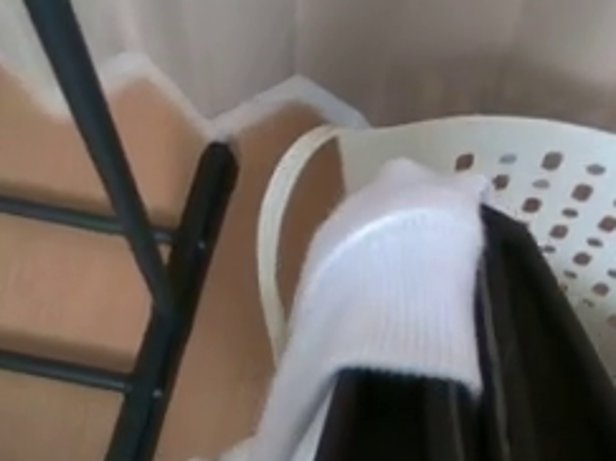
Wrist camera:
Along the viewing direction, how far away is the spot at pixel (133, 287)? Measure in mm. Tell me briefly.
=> Close to 913 mm.
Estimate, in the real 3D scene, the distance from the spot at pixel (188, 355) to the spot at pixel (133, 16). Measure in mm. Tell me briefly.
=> Close to 385 mm.
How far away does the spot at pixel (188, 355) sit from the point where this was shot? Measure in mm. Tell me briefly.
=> That's 877 mm.
